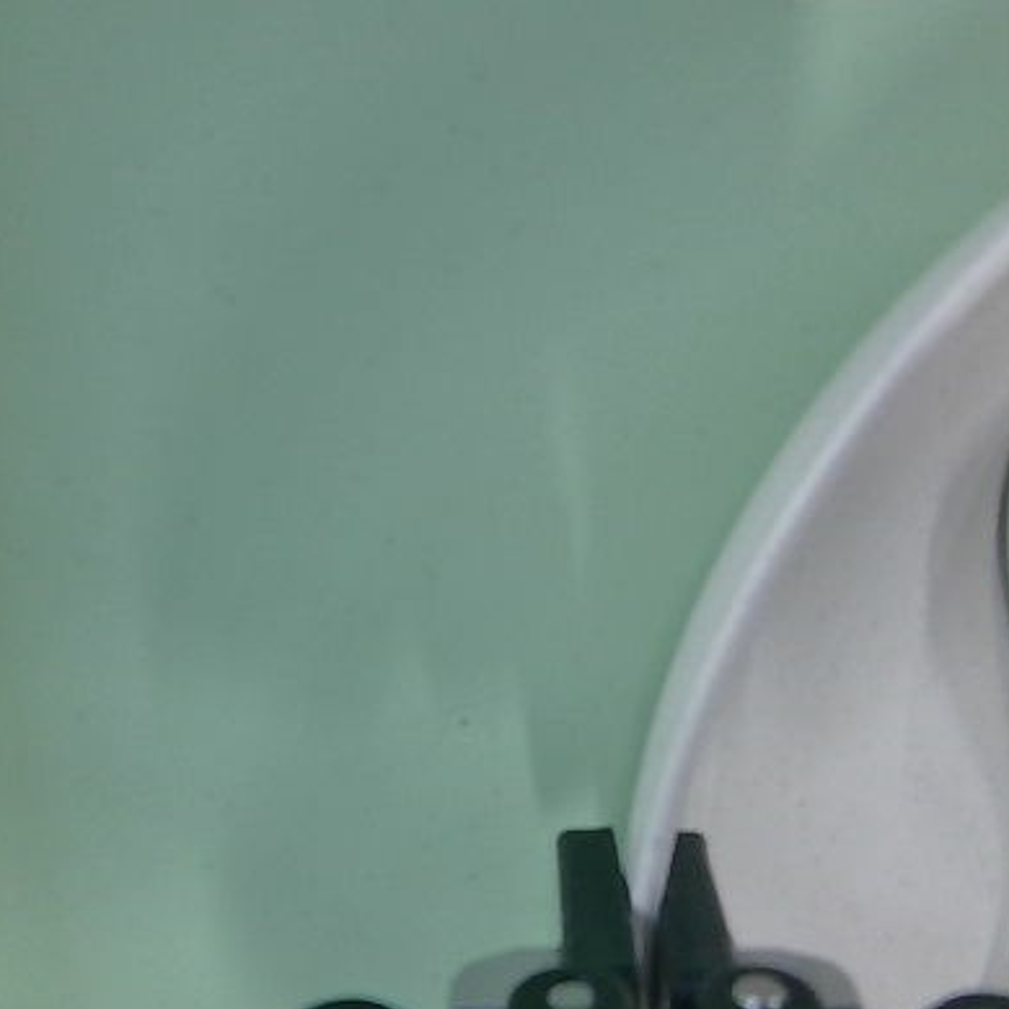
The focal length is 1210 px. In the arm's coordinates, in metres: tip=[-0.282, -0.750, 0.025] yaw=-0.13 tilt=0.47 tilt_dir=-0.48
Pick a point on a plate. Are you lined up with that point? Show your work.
Plate: at (844, 730)
Spot straight below the gripper: (560, 829)
Gap right in the image ≈ 0.042 m
Gap up in the image ≈ 0.012 m
Image right, in the arm's axes = (cos(yaw), sin(yaw)) = (cos(-0.13), sin(-0.13)) = (0.992, -0.130)
Image up, in the arm's axes = (-sin(yaw), cos(yaw)) = (0.130, 0.992)
Move = gap right * image right + gap up * image up = 0.042 * (0.992, -0.130) + 0.012 * (0.130, 0.992) = (0.043, 0.006) m
Target = tip + move = (-0.282, -0.750) + (0.043, 0.006) = (-0.239, -0.744) m
Distance to move = sqrt(0.043^2 + 0.006^2) = 0.043 m
Lined up (within 0.02 m)? 0.043 >= 0.02, so no
